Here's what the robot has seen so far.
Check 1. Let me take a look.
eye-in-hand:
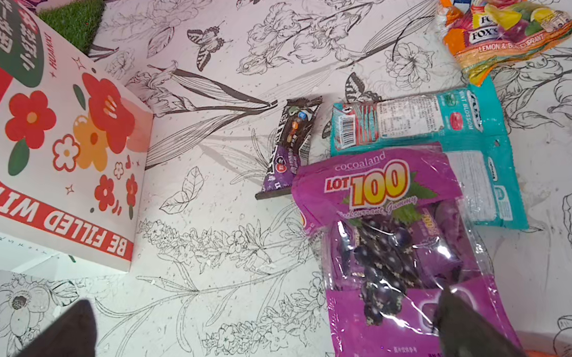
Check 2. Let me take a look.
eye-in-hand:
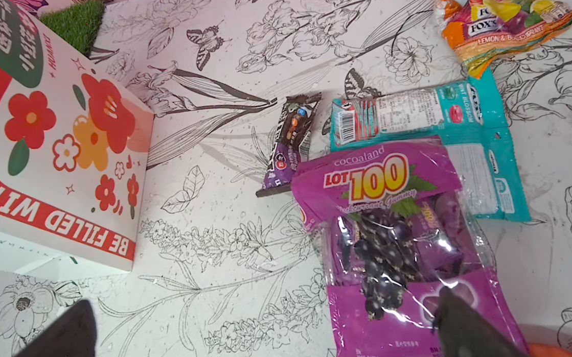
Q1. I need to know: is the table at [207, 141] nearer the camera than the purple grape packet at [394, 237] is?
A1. nope

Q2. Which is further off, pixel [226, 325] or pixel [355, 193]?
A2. Pixel [226, 325] lies farther out.

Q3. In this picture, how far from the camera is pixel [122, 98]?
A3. I'd estimate 41.6 cm.

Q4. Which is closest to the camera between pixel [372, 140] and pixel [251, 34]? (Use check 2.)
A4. Pixel [372, 140] is in front.

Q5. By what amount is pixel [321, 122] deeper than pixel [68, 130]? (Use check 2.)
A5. Looks like 9.7 cm.

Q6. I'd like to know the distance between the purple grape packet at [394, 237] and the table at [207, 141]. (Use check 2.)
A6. Around 27.6 cm.

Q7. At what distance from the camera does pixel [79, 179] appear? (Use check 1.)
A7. I'd estimate 33.3 cm.

